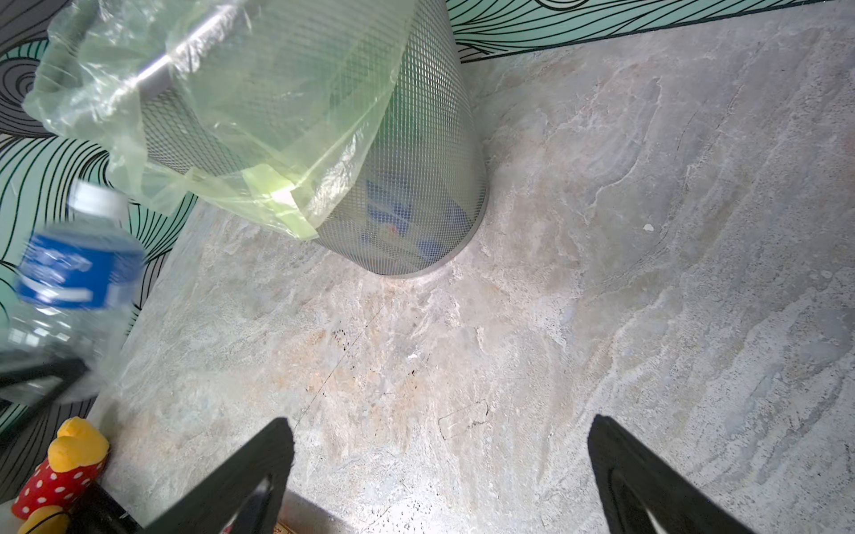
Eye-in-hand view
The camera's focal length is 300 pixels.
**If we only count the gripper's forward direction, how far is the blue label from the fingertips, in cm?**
~13.0 centimetres.

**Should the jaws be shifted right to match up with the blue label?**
No.

